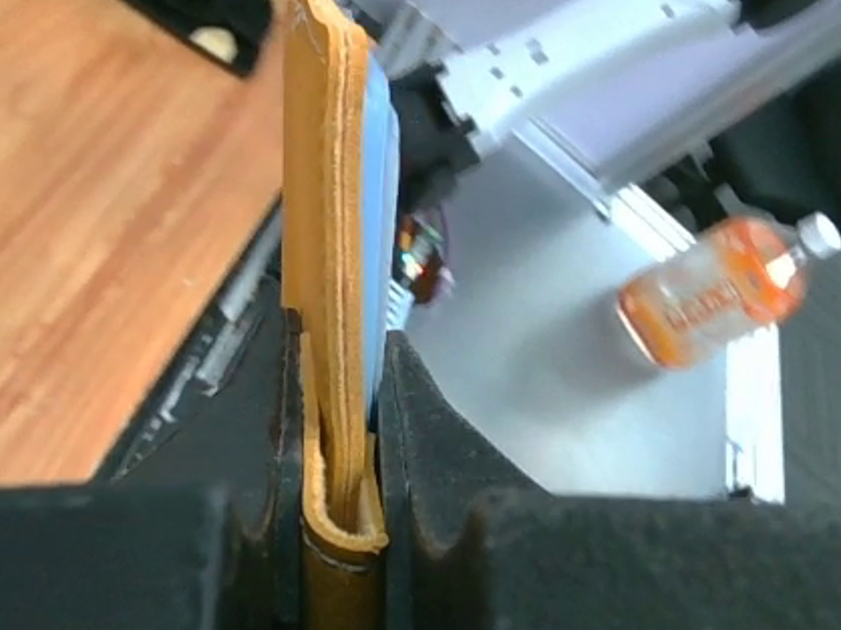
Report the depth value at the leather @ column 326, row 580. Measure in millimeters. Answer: roughly 83 mm
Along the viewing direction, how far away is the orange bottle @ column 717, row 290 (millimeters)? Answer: roughly 771 mm
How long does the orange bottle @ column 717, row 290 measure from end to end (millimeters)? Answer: roughly 206 mm
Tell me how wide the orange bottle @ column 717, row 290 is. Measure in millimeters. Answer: roughly 95 mm
